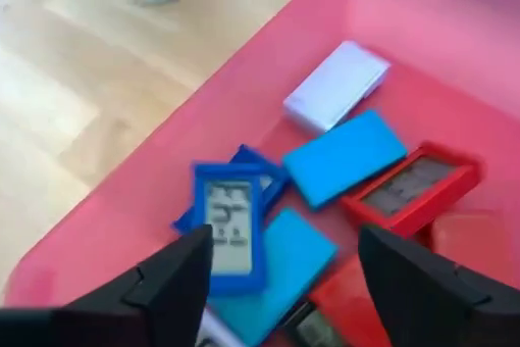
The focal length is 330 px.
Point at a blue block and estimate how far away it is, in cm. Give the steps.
Pixel: (358, 148)
Edges: (297, 184), (389, 129)
Size in the image = sqrt((389 - 297)^2 + (184 - 129)^2) = 107 px
Physical size: about 6.2 cm
Depth = focal length * physical size / size in the image = 330 * 6.2 / 107 = 19.1 cm
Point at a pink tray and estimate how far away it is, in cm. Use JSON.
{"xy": [482, 92], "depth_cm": 20.3}
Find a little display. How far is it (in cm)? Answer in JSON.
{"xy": [404, 188], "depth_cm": 16.8}
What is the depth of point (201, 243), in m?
0.090
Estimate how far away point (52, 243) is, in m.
0.130
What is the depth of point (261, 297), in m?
0.153
